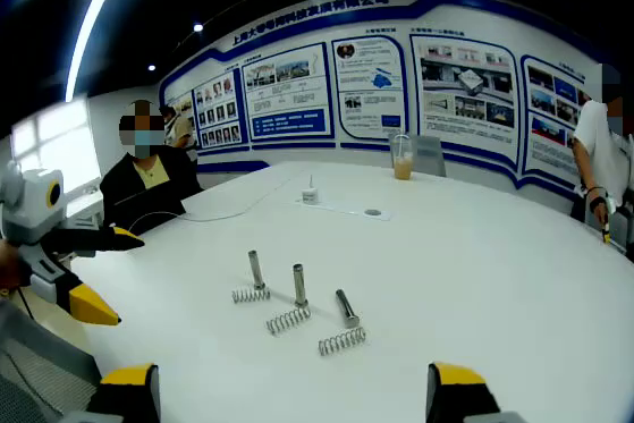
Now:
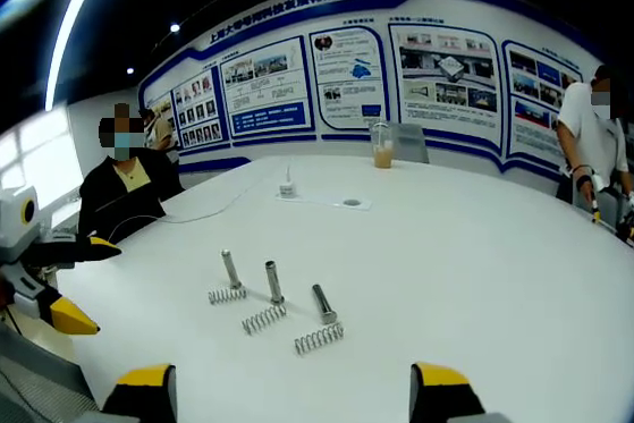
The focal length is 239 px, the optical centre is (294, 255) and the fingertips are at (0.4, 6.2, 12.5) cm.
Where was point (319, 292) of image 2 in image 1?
[343, 297]
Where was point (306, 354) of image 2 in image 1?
[329, 356]
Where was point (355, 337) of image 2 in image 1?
[378, 342]
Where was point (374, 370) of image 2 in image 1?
[394, 373]
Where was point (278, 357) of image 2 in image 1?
[300, 359]
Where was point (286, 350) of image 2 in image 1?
[309, 352]
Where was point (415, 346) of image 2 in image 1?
[433, 352]
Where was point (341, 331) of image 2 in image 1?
[364, 336]
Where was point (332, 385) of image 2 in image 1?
[354, 386]
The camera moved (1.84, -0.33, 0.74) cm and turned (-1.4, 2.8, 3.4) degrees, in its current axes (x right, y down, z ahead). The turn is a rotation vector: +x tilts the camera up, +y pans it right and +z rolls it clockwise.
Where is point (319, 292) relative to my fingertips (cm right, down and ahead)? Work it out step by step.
Match in image 1: (343, 297)
Lens distortion: small
Without the rotation = (343, 297) rotated by (1.4, -2.8, -3.4) degrees = (333, 288)
Parallax in x = 333 - 319 = 14 px
Pixels from centre = 333 - 294 = 39 px
Depth = (focal length · move right - pixels from centre · move ahead) / parallax = (239 · 1.84 - 39 · 0.74) / 14 = (439.76 - 28.86) / 14 = 410.9 / 14 = 29.3 cm
Right of the camera = (x - centre x) · depth / focal length = (319 - 294) · 29.3 / 239 = 3.1 cm
Down from the camera = (y - centre y) · depth / focal length = (292 - 255) · 29.3 / 239 = 4.5 cm
From the fingertips = (right, down, depth) - fingertips = (3.1, 4.5, 29.3) - (0.4, 6.2, 12.5) = (2.7, -1.7, 16.8) cm
If I closed now, would that point be between the fingertips? no
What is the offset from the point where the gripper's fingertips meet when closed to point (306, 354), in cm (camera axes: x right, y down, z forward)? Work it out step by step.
Match in image 1: (329, 356)
Lens distortion: too large to triangulate
Depth ≈ 22.7 cm
Right of the camera ≈ 1.2 cm
Down from the camera ≈ 10.0 cm
From the fingertips = (right, down, depth) - fingertips = (1.2, 10.0, 22.7) - (0.4, 6.2, 12.5) = (0.8, 3.8, 10.2) cm
If I closed now, would that point be between the fingertips? no
